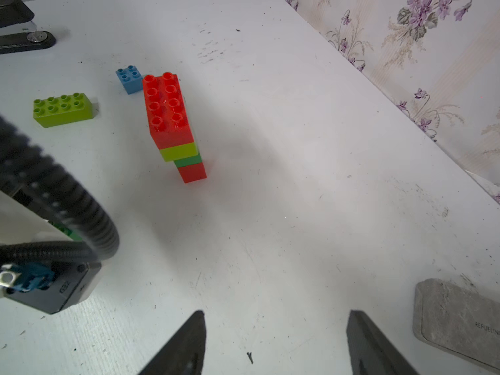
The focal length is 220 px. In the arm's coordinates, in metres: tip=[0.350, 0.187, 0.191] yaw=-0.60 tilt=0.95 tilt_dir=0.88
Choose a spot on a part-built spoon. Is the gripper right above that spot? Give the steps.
Part-built spoon: pixel (171, 120)
Going straight down, the gripper lands at: (255, 323)
Error right in the image: about -0.087 m
Error up in the image: about 0.145 m
Image right, in the arm's axes = (cos(yaw), sin(yaw)) = (cos(-0.60), sin(-0.60)) = (0.825, -0.565)
Image up, in the arm's axes = (-sin(yaw), cos(yaw)) = (0.565, 0.825)
Move = error right * image right + error up * image up = -0.087 * (0.825, -0.565) + 0.145 * (0.565, 0.825) = (0.010, 0.169) m
Goal = tip + move = (0.350, 0.187) + (0.010, 0.169) = (0.360, 0.356) m
Distance to move = sqrt(0.010^2 + 0.169^2) = 0.169 m
Lined up (within 0.02 m)? 0.169 >= 0.02, so no
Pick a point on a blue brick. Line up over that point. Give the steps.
Blue brick: pixel (129, 78)
Going straight down, the gripper lands at: (255, 323)
Error right in the image: about -0.221 m
Error up in the image: about 0.325 m
Image right, in the arm's axes = (cos(yaw), sin(yaw)) = (cos(-0.60), sin(-0.60)) = (0.825, -0.565)
Image up, in the arm's axes = (-sin(yaw), cos(yaw)) = (0.565, 0.825)
Move = error right * image right + error up * image up = -0.221 * (0.825, -0.565) + 0.325 * (0.565, 0.825) = (0.001, 0.393) m
Goal = tip + move = (0.350, 0.187) + (0.001, 0.393) = (0.351, 0.580) m
Distance to move = sqrt(0.001^2 + 0.393^2) = 0.393 m
Lined up to begin with (within 0.02 m)? 0.393 >= 0.02, so no
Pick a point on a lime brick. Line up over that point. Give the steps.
Lime brick: pixel (62, 108)
Going straight down, the gripper lands at: (255, 323)
Error right in the image: about -0.290 m
Error up in the image: about 0.251 m
Image right, in the arm's axes = (cos(yaw), sin(yaw)) = (cos(-0.60), sin(-0.60)) = (0.825, -0.565)
Image up, in the arm's axes = (-sin(yaw), cos(yaw)) = (0.565, 0.825)
Move = error right * image right + error up * image up = -0.290 * (0.825, -0.565) + 0.251 * (0.565, 0.825) = (-0.097, 0.371) m
Goal = tip + move = (0.350, 0.187) + (-0.097, 0.371) = (0.253, 0.558) m
Distance to move = sqrt((-0.097)^2 + 0.371^2) = 0.383 m
Lined up to begin with (within 0.02 m)? 0.383 >= 0.02, so no
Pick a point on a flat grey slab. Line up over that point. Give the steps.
Flat grey slab: pixel (490, 337)
Going straight down, the gripper lands at: (255, 323)
Error right in the image: about 0.264 m
Error up in the image: about -0.011 m
Image right, in the arm's axes = (cos(yaw), sin(yaw)) = (cos(-0.60), sin(-0.60)) = (0.825, -0.565)
Image up, in the arm's axes = (-sin(yaw), cos(yaw)) = (0.565, 0.825)
Move = error right * image right + error up * image up = 0.264 * (0.825, -0.565) + (-0.011) * (0.565, 0.825) = (0.212, -0.158) m
Goal = tip + move = (0.350, 0.187) + (0.212, -0.158) = (0.562, 0.029) m
Distance to move = sqrt(0.212^2 + (-0.158)^2) = 0.264 m
Lined up to begin with (within 0.02 m)? 0.264 >= 0.02, so no
